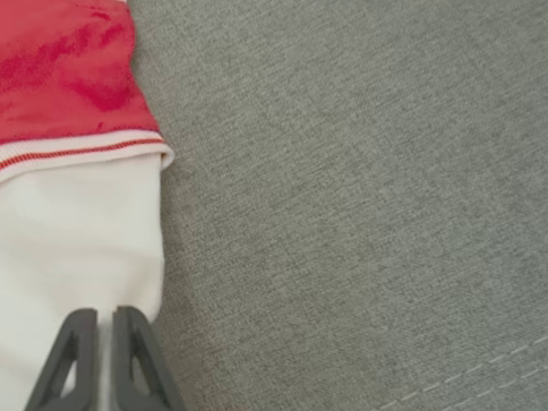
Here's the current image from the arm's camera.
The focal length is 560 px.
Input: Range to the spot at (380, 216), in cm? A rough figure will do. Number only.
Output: 18
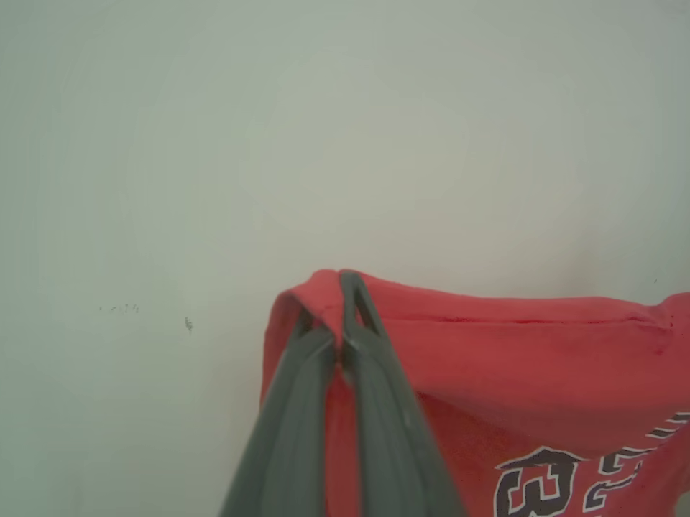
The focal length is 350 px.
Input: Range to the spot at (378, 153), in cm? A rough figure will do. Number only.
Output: 24
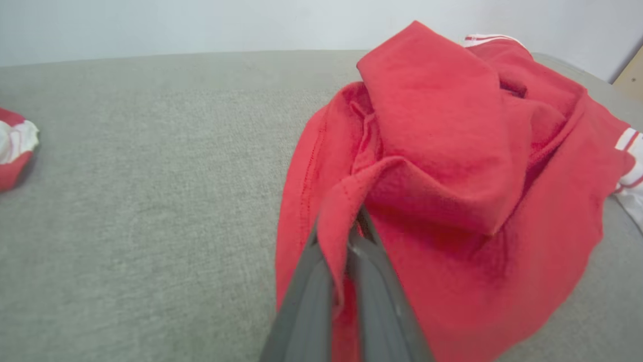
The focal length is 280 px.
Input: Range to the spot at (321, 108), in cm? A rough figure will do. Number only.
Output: 21
